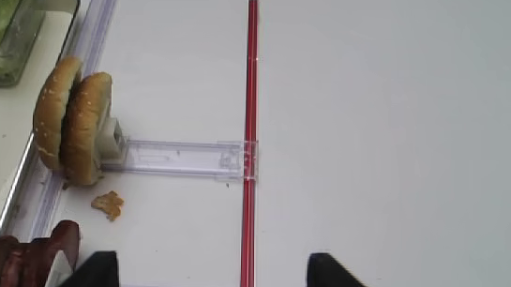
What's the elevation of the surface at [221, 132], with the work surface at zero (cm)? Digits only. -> 0.0
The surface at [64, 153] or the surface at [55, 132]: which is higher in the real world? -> surface at [55, 132]
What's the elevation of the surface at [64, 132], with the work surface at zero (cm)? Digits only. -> 6.8
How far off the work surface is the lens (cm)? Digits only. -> 33.0
